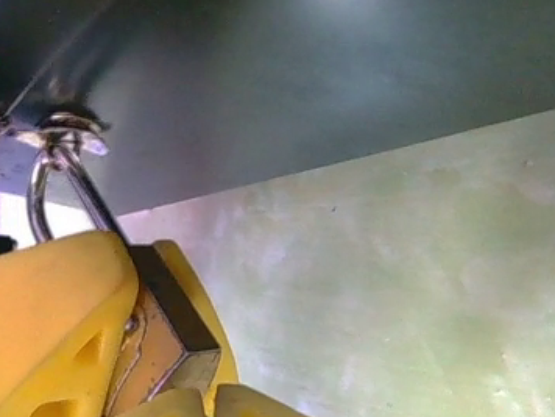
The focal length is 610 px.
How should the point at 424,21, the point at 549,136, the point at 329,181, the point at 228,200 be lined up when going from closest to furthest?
the point at 424,21
the point at 549,136
the point at 329,181
the point at 228,200

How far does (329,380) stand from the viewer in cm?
20.2

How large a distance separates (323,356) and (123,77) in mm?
127

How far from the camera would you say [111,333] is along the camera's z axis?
9.7 centimetres

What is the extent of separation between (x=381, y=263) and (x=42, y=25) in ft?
0.403

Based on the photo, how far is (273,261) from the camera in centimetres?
22.6

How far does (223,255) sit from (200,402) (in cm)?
17.0

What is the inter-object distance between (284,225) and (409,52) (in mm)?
129

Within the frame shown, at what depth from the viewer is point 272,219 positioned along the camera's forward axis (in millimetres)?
227

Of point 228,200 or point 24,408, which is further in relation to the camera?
point 228,200

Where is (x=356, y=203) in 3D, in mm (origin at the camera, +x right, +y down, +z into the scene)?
(23, -2, 191)

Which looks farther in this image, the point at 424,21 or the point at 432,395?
the point at 432,395

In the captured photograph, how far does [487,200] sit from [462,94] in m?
0.049

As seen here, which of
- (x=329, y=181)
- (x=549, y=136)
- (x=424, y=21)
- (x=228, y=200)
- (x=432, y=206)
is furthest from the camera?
(x=228, y=200)

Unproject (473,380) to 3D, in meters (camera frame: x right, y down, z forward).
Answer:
(0.048, 0.042, 0.159)

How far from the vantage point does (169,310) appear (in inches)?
3.85

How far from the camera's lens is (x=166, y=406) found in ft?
0.274

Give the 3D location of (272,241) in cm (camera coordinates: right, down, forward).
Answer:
(-0.3, 1.2, 22.7)

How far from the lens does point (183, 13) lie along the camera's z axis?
0.086 metres

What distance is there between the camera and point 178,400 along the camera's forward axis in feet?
0.279

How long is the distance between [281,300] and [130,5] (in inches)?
6.04

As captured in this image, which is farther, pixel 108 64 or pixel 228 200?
pixel 228 200

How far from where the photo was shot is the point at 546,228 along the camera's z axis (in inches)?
5.63
